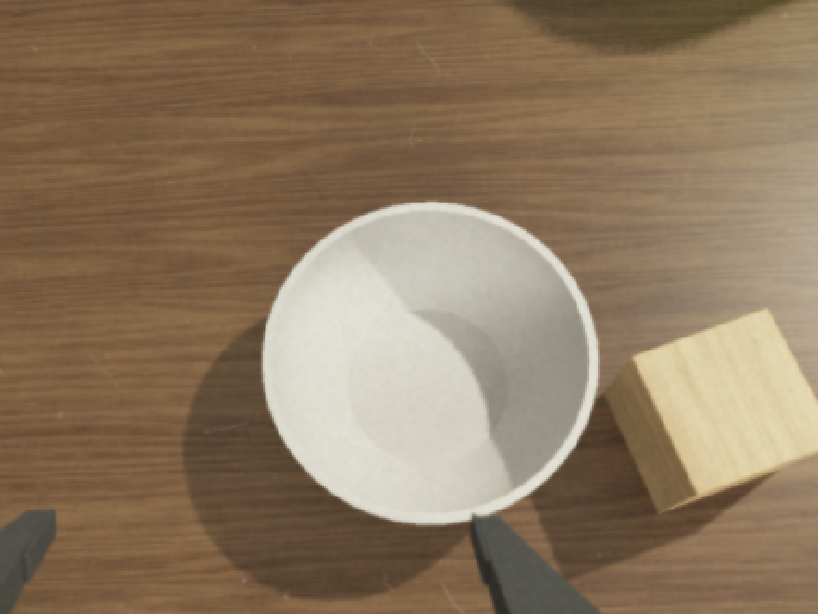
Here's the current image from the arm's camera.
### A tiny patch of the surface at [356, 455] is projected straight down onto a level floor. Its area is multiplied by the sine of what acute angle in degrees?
48

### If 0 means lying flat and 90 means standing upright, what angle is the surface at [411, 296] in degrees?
37

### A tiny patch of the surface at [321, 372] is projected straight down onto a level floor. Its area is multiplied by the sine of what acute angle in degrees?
46

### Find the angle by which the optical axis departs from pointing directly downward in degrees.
20

